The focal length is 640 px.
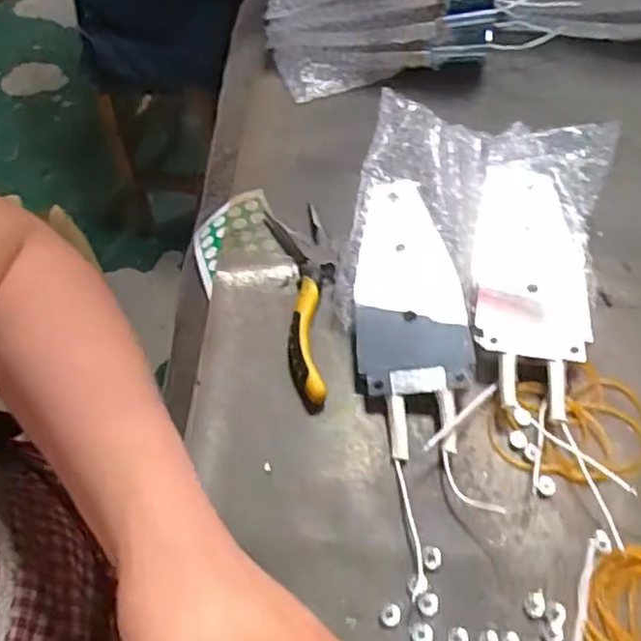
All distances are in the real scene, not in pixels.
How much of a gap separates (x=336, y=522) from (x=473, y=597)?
75 mm

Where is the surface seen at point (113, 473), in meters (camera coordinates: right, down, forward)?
(-0.078, 0.058, 0.244)

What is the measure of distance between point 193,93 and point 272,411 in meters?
0.805

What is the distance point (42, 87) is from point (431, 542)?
5.903ft

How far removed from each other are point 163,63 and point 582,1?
70.0 cm

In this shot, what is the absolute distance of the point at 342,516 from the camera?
33.3cm

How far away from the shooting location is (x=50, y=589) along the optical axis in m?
0.366

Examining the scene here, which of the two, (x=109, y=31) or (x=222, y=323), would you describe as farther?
(x=109, y=31)

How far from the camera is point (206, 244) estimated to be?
0.452 metres

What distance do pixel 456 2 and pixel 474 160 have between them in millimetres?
148

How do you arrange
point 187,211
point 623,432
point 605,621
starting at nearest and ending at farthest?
1. point 605,621
2. point 623,432
3. point 187,211

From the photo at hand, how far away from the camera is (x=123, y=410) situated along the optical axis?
0.268 m

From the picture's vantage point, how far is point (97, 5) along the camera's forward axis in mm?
1036

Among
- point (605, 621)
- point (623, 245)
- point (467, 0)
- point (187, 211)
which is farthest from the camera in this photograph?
point (187, 211)

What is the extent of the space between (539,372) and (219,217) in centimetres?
24.1

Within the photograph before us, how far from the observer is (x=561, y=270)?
39.0 cm

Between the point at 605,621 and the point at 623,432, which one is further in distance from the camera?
the point at 623,432

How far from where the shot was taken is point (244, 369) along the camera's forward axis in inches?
14.92

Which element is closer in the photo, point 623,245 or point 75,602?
point 75,602

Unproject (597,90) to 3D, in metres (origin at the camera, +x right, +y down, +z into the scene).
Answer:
(0.230, -0.192, 0.533)

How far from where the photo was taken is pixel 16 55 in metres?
1.806

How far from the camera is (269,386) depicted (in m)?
0.375

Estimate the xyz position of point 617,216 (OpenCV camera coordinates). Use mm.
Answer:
(208, -73, 450)
